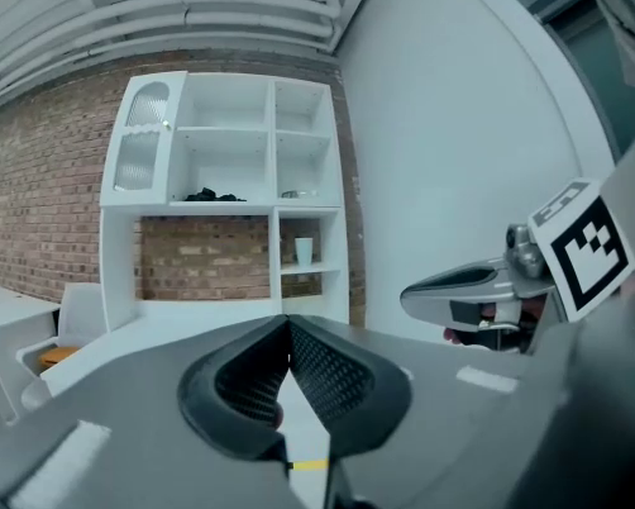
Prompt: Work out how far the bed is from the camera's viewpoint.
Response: not in frame

